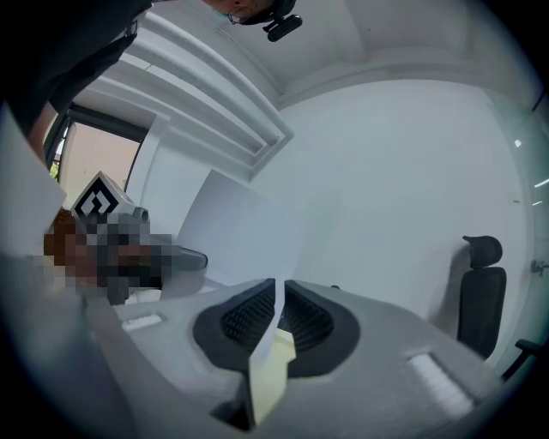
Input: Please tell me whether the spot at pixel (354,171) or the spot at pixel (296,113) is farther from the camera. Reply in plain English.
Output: The more distant is the spot at pixel (296,113).
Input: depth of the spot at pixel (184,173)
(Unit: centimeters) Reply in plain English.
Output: Roughly 89.3 cm from the viewpoint.
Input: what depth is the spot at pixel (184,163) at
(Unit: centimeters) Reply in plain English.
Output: 87.9 cm, roughly.
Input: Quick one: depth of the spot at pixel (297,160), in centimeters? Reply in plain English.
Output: About 108.1 cm from the camera.
